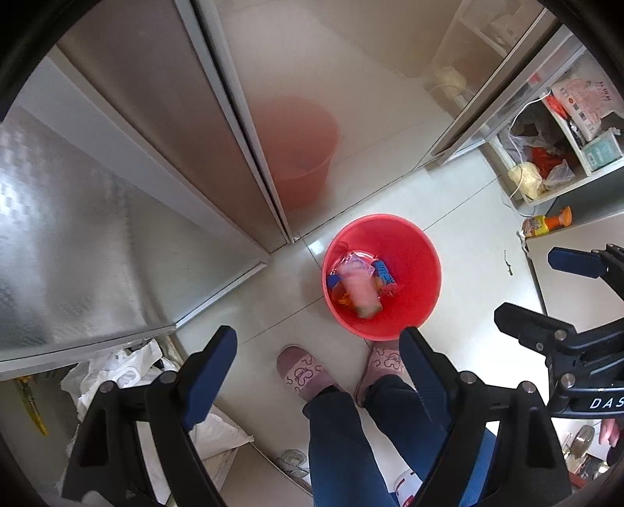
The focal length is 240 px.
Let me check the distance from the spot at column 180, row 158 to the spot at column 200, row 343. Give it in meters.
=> I get 0.556 meters.
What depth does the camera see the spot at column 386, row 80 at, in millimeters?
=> It's about 148 millimeters away.
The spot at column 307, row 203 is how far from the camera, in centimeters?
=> Close to 36.1 centimeters.
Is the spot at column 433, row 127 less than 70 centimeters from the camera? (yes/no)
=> Yes
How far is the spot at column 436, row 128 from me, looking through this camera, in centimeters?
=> Roughly 32.4 centimeters.
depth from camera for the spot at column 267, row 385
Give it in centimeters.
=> 54.8 centimeters, roughly.
